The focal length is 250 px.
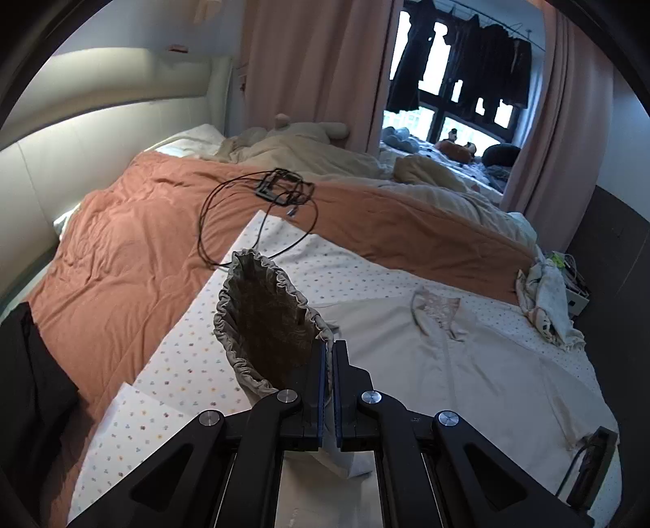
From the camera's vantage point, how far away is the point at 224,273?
20.50 inches

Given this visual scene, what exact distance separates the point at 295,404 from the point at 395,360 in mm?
396

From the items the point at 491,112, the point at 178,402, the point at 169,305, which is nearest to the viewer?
the point at 178,402

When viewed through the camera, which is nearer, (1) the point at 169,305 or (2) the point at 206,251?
(1) the point at 169,305

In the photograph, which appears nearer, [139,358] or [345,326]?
[139,358]

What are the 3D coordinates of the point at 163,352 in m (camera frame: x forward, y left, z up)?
(0.343, 0.271, -0.116)

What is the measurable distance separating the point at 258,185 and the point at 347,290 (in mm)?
387

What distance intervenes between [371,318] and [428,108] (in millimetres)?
2225

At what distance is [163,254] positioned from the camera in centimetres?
49.0

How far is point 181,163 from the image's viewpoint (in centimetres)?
64.4

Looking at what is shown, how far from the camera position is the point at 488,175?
1.543 m

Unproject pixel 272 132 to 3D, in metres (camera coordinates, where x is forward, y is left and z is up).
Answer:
(1.154, 0.292, 0.810)

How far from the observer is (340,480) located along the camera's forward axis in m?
0.247

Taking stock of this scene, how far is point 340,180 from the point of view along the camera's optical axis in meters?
0.741

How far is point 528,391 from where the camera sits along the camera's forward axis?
395 millimetres

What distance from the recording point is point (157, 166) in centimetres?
63.2

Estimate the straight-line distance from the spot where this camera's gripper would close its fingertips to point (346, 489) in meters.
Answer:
0.251

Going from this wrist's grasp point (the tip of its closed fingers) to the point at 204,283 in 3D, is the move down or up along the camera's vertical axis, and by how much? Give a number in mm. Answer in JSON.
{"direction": "up", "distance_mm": 33}

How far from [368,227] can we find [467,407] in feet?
1.644

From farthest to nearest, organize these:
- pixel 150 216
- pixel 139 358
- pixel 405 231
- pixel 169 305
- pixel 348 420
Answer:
pixel 405 231
pixel 150 216
pixel 169 305
pixel 139 358
pixel 348 420

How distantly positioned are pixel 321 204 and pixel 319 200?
0.055 ft

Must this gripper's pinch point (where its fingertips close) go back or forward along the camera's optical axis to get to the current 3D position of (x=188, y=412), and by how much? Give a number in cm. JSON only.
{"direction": "forward", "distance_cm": 15.1}

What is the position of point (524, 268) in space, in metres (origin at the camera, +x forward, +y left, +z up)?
(0.728, -0.744, 0.053)

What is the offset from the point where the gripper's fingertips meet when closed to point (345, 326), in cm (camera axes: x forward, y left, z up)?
(34.4, -3.5, -4.9)

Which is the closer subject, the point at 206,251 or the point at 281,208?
the point at 206,251

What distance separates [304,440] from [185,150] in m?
1.120

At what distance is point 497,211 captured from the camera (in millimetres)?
797
